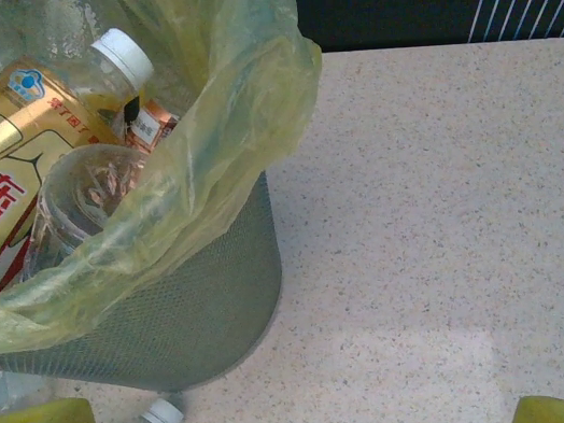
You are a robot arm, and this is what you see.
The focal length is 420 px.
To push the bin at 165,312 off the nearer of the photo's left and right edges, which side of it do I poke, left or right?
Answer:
right
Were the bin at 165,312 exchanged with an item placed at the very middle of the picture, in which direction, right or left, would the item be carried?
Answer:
left
